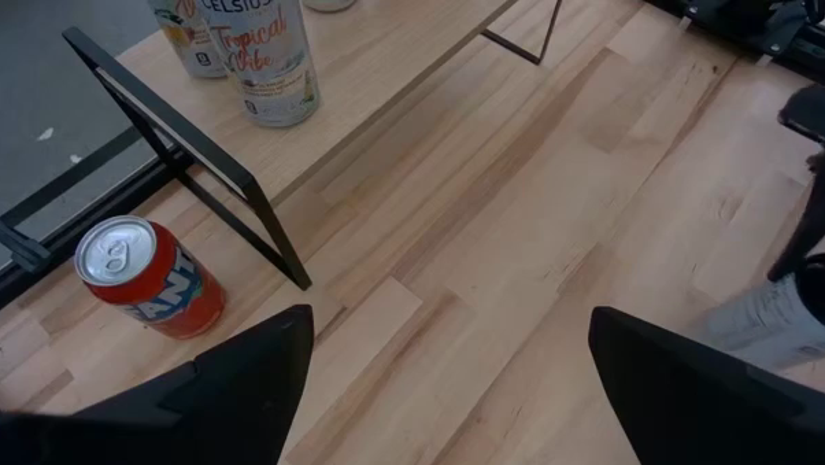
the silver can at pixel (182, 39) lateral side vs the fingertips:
left
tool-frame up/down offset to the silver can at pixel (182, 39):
8.9 centimetres up
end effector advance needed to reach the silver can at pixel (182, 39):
24.0 centimetres
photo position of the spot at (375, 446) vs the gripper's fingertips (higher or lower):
lower
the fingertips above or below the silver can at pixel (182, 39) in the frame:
below
